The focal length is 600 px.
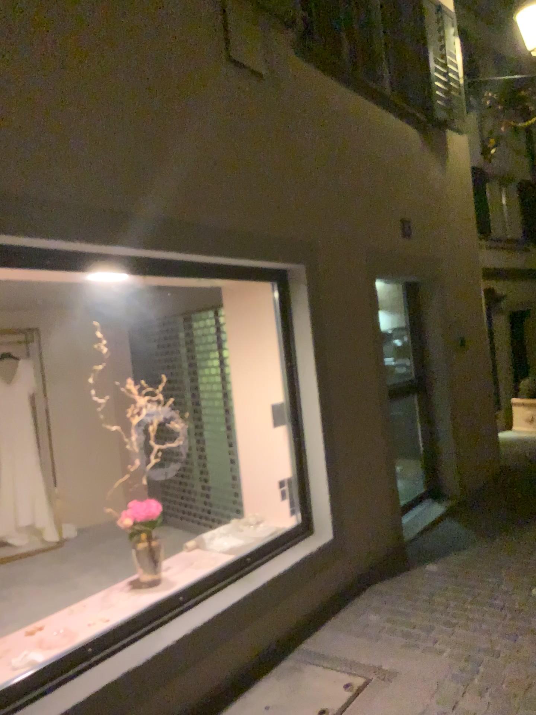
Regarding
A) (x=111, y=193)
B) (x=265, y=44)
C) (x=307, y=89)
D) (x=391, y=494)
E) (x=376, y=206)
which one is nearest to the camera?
(x=111, y=193)

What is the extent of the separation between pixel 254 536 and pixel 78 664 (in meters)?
1.30

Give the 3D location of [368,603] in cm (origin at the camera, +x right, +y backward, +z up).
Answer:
(61, -358, -151)

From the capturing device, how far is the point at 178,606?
2.82 meters

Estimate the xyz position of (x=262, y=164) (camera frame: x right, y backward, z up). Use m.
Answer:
(-0.03, -3.46, 1.07)

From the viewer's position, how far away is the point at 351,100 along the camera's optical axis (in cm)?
447

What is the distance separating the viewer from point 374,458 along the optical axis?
418cm

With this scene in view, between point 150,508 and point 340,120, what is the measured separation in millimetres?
2964

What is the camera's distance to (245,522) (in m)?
3.87

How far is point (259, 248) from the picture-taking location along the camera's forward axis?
3365mm

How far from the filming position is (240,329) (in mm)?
4059

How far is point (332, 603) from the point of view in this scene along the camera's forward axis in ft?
11.9

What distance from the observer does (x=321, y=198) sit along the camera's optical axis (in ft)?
13.0

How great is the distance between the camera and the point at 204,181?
3.01 metres

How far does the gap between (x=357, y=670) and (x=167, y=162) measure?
2.57m

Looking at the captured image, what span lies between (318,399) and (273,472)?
58cm

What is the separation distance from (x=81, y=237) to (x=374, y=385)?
2.52 meters

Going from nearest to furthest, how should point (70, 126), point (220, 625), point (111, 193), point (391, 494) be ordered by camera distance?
point (70, 126), point (111, 193), point (220, 625), point (391, 494)

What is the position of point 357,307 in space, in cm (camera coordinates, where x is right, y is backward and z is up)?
(64, -425, 30)

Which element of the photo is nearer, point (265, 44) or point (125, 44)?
point (125, 44)

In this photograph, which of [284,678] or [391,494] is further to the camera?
[391,494]

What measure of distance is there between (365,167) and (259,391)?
76.5 inches

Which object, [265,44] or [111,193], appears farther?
[265,44]
